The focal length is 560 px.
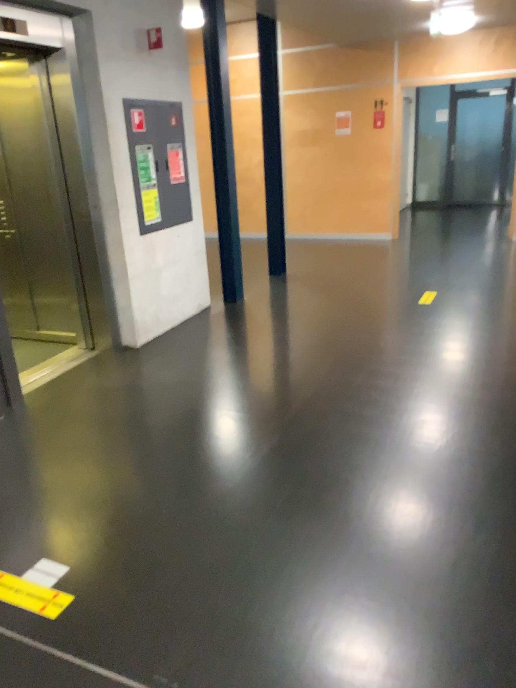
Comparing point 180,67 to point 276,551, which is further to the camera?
point 180,67

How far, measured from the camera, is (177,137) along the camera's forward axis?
15.5 feet

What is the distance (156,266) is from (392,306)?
2062mm

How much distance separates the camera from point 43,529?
2.33 meters

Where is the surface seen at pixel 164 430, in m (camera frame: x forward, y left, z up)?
(3.11, 0.51, -0.52)

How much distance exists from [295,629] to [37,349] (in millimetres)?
3287

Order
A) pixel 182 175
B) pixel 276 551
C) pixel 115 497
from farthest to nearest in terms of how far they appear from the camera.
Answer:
1. pixel 182 175
2. pixel 115 497
3. pixel 276 551

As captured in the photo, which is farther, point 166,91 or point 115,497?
point 166,91

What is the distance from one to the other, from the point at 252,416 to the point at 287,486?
2.37 ft

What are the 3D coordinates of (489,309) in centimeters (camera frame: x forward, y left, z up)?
(466, -192, 23)

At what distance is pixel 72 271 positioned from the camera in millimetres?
4227

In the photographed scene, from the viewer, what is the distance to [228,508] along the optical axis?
241cm

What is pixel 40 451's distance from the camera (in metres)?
2.94

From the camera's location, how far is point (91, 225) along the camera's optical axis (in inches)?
161

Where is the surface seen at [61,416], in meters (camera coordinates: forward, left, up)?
(3.33, 1.15, -0.47)

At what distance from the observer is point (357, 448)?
281 cm

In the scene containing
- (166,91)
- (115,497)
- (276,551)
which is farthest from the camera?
(166,91)

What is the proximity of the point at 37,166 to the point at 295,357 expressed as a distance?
2.37 meters

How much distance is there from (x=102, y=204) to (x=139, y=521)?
249 centimetres

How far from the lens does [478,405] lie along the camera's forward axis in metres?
3.17

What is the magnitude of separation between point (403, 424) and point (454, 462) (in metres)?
0.42

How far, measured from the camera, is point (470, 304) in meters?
4.83

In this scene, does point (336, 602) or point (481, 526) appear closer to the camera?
point (336, 602)
